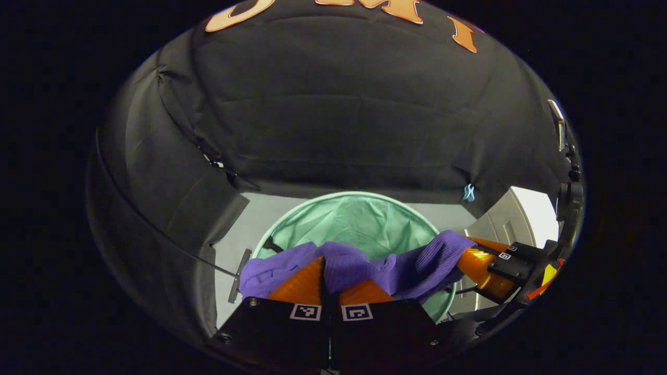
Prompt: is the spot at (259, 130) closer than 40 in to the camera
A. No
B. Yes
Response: B.

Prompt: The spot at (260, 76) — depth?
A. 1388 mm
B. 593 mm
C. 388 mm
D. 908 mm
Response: C.

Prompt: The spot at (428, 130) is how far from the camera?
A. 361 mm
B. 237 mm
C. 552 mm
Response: C.

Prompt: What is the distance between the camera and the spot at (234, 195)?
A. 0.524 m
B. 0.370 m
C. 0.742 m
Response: C.

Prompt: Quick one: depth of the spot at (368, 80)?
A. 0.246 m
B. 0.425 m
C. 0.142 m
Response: B.

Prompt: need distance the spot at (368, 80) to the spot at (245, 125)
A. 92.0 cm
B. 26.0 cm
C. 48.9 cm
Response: C.

